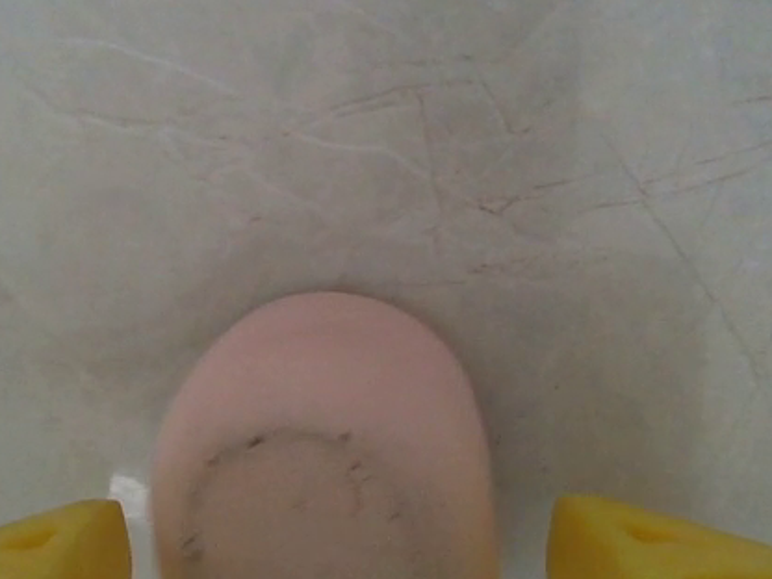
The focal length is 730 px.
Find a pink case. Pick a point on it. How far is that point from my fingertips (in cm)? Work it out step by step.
Where the fingertips would meet: pixel (335, 537), depth ≈ 9.3 cm
Pink case: pixel (323, 446), depth ≈ 8.2 cm
Forward = object depth - fingertip depth = 8.2 - 9.3 = -1.1 cm
Right of the fingertips ≈ -0.1 cm
Down from the fingertips ≈ -1.5 cm
Straight-line distance = √(forward² + right² + down²) = √((-1.1)² + (-0.1)² + (-1.5)²) = 1.9 cm
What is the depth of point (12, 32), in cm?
9.6
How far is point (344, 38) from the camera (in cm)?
8.9
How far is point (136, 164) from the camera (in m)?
0.098
